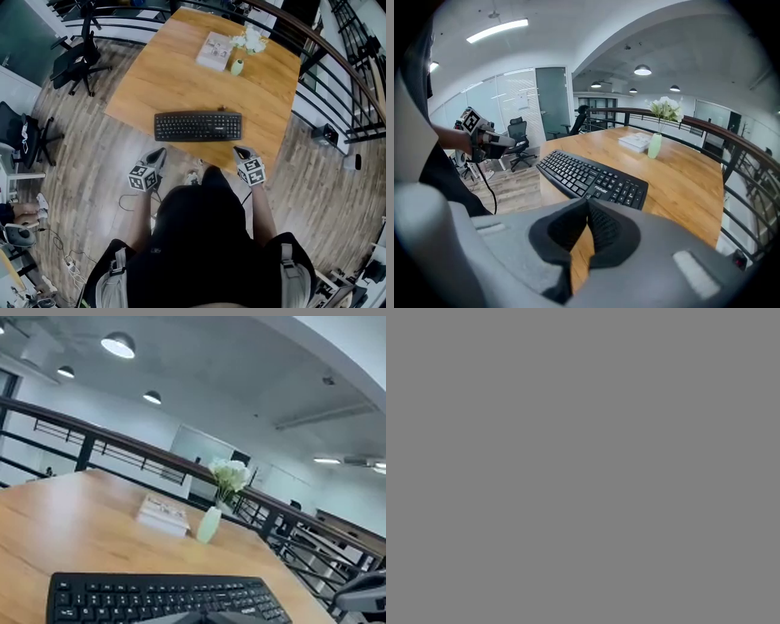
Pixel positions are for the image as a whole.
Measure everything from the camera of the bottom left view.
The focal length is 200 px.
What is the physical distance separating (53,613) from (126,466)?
6411 millimetres

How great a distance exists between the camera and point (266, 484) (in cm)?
670.0

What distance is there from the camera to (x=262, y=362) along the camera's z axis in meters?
3.733

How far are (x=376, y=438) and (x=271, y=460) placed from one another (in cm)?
328.7

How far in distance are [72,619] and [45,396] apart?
24.912 feet

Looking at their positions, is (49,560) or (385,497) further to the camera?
(385,497)

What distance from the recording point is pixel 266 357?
3.514 metres

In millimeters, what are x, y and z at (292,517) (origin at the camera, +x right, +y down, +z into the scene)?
(695, 316, 1300)

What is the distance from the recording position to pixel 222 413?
6197 millimetres

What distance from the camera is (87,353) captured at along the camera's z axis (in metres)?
5.261

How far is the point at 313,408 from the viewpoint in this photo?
14.330 ft

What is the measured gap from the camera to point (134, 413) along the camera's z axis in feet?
20.577

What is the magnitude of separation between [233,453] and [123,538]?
6.394 meters

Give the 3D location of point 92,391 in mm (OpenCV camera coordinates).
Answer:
(-3030, -2489, 5950)

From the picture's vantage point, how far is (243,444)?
650.3cm

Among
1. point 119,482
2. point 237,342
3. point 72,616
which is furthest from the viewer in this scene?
point 237,342

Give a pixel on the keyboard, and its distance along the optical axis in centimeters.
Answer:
(157,604), 25.2 centimeters

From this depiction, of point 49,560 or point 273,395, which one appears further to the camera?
point 273,395
